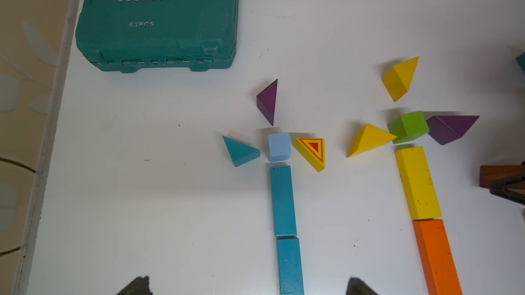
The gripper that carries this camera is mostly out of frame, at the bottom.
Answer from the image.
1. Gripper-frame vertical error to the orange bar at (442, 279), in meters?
0.127 m down.
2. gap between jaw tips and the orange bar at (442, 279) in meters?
Roughly 0.287 m.
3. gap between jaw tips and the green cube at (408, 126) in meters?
Roughly 0.295 m.
